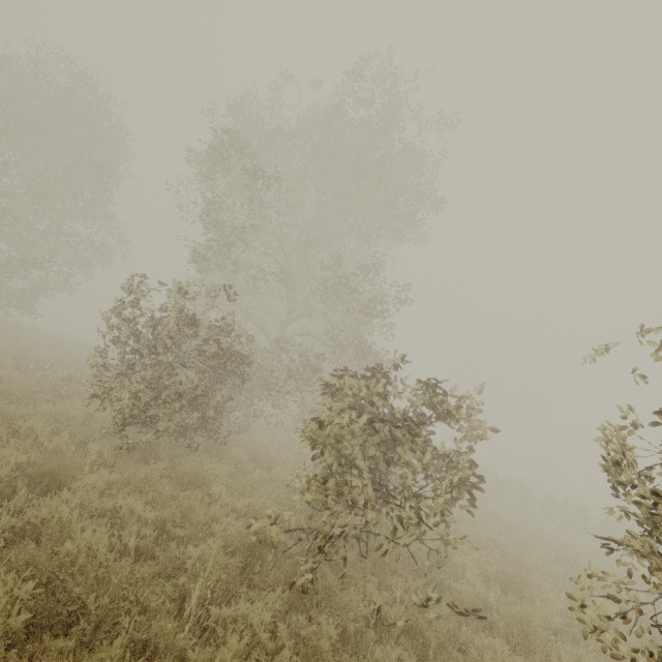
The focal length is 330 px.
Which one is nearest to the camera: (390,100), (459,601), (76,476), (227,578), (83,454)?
(227,578)

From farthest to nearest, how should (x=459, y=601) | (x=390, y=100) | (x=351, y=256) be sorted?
(x=351, y=256) → (x=390, y=100) → (x=459, y=601)

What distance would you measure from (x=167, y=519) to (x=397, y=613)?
357cm

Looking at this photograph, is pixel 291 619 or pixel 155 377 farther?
pixel 155 377

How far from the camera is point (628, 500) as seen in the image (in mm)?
2279

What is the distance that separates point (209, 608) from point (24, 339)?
20.3 meters

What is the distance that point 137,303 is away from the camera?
24.7 feet

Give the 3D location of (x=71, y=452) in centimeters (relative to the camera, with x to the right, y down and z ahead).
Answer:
(-494, 232, 631)

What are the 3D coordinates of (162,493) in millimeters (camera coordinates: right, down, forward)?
(-2650, 2569, 5219)

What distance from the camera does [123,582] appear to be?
317 cm

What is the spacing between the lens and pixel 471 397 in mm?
5715

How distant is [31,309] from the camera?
21.0m

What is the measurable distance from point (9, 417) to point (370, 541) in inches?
296

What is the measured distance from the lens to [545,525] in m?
13.7

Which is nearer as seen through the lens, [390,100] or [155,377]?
[155,377]

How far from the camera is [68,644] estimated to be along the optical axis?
2750 mm

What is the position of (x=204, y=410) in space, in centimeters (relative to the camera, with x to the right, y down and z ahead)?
(-328, 205, 857)

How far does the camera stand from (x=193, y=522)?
4934 millimetres

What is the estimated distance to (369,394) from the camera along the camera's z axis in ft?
19.9

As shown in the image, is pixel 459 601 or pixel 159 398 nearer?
pixel 459 601

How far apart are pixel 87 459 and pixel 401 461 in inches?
207
